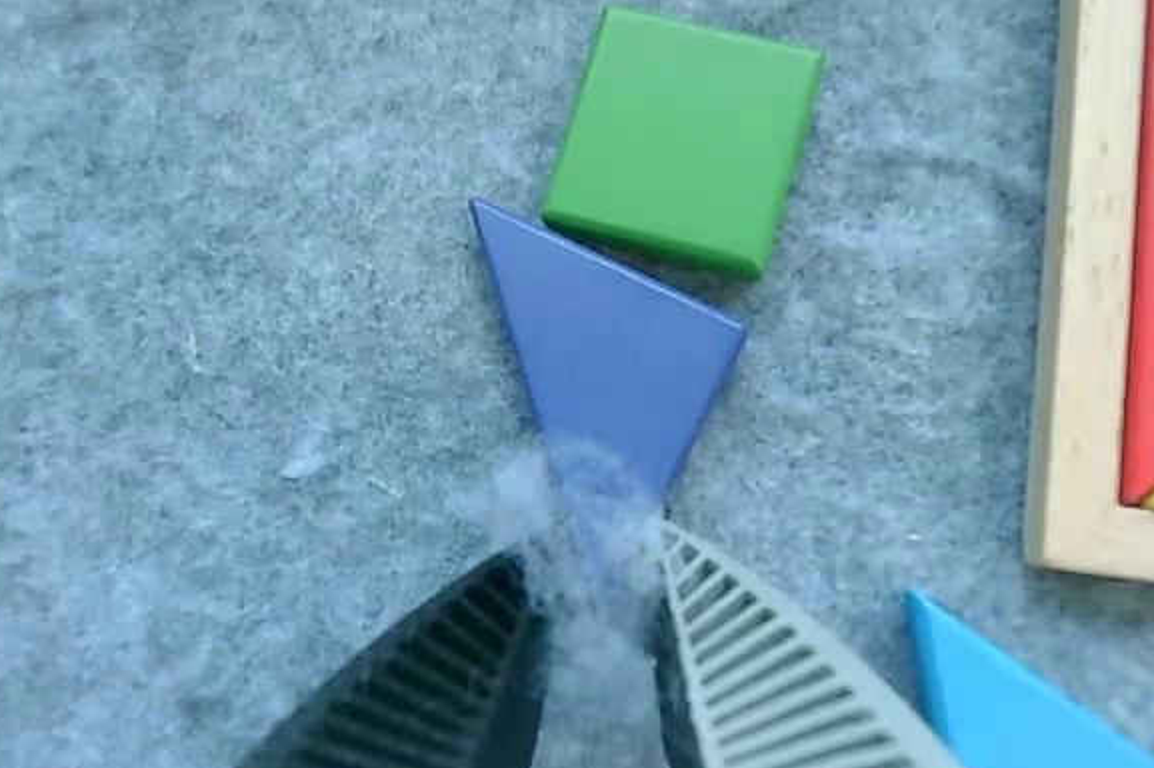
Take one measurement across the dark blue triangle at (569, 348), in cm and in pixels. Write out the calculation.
Real span ≈ 2.5 cm
Opposite edges: (536, 416), (613, 262)
Span in pixels = √((613 - 536)² + (416 - 262)²) = 172 px
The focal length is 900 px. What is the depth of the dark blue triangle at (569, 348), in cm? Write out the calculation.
Depth = focal length · real span / span in pixels = 900 · 2.5 / 172 = 13.1 cm
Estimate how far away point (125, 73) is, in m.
0.155
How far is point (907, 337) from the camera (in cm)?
13.5
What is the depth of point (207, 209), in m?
0.149
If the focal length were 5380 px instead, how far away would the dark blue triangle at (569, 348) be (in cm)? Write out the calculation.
Depth = focal length · real span / span in pixels = 5380 · 2.5 / 172 = 78.2 cm
